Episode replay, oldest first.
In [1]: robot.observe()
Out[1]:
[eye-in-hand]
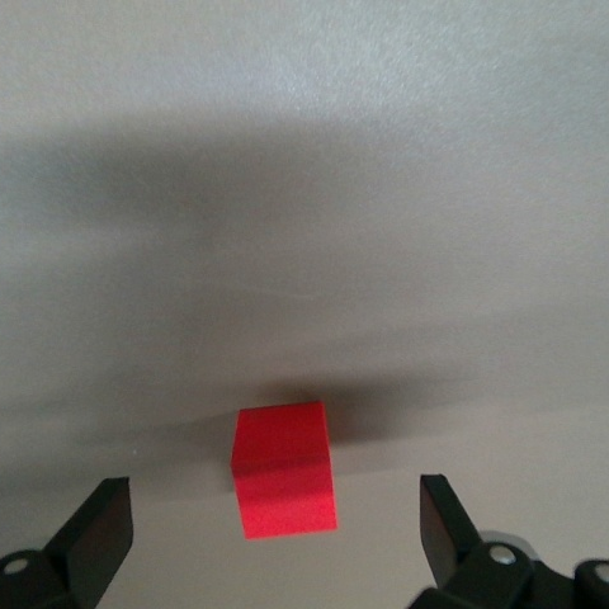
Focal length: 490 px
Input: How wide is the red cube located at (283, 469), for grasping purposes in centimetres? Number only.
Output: 3.5
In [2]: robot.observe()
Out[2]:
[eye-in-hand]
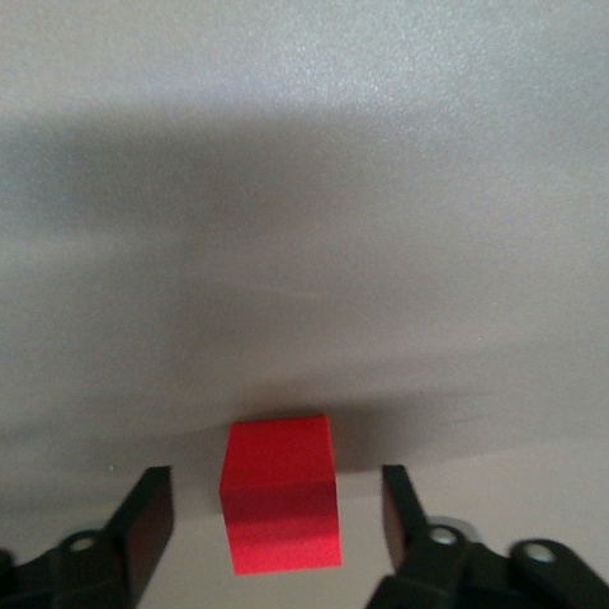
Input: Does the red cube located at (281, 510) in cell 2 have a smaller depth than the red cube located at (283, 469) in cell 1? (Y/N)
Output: Y
